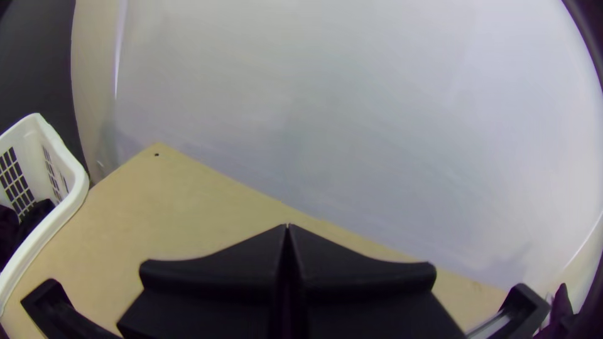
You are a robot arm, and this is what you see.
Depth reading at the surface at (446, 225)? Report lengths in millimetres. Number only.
343
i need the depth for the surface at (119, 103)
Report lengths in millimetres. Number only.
470
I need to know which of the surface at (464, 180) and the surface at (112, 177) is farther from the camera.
surface at (464, 180)
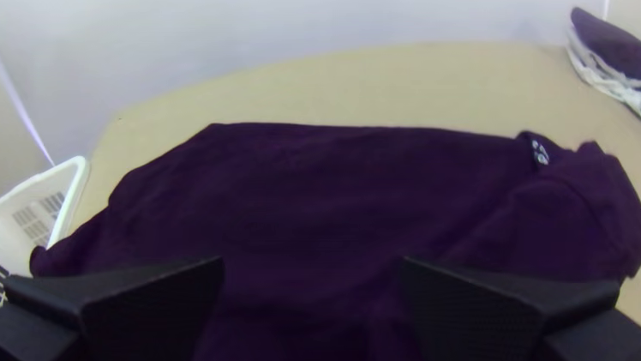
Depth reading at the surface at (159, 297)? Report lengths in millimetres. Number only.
61
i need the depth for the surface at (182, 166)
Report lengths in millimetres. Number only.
223
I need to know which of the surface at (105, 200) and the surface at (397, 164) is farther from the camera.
surface at (105, 200)
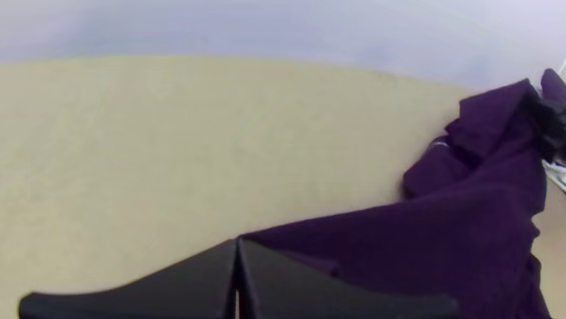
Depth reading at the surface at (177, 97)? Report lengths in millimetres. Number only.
306
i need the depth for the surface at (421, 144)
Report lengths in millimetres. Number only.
368
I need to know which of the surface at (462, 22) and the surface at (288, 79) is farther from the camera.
surface at (462, 22)
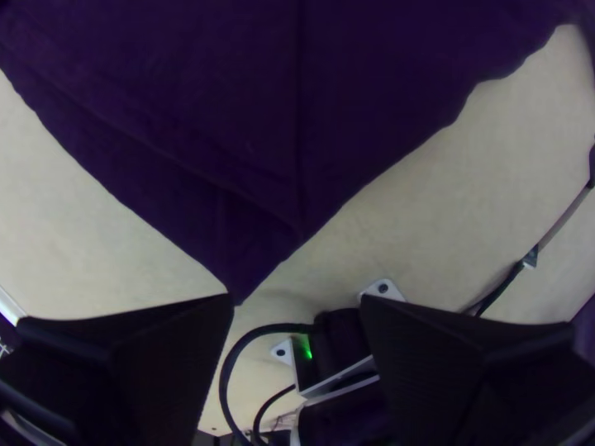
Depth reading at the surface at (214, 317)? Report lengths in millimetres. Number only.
90
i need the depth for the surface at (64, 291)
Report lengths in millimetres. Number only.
178
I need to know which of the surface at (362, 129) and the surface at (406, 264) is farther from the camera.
surface at (406, 264)
